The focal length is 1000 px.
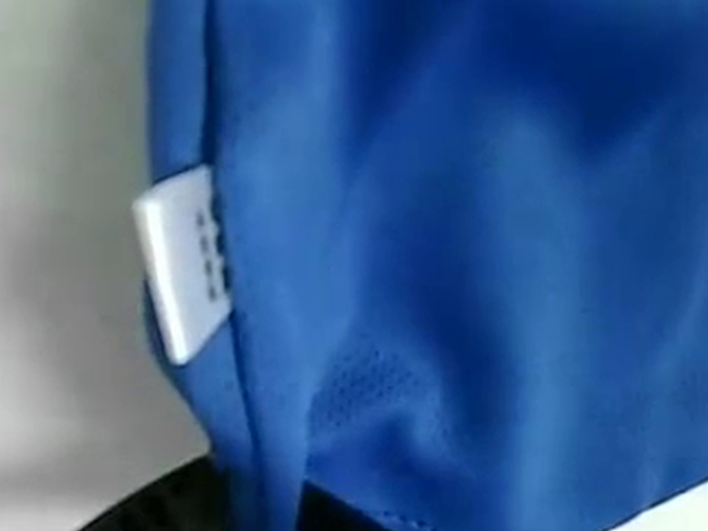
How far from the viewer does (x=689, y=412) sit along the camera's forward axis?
0.507ft

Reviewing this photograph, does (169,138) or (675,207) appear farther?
(675,207)

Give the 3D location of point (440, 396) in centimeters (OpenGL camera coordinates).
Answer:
(1.2, -1.8, -13.8)

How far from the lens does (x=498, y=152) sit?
12.3 centimetres

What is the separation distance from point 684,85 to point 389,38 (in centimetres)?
3.9

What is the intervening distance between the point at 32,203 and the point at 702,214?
86 mm

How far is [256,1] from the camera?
10.4cm

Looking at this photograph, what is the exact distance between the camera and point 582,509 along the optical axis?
156mm

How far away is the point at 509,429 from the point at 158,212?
6.2 centimetres

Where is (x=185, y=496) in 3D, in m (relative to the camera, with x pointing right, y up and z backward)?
(-0.021, -0.028, -0.120)

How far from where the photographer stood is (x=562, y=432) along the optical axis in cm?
14.6

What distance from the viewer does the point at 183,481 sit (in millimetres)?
123

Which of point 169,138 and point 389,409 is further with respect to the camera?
point 389,409

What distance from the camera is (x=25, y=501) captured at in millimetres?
145

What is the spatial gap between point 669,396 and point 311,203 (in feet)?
0.22

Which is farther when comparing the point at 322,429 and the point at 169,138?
the point at 322,429

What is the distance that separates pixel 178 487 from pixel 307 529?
1.7cm

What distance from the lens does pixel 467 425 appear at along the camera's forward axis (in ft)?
0.46

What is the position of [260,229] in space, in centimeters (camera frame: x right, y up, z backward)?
(-1.1, 0.4, -11.3)

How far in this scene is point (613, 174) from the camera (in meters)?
0.13
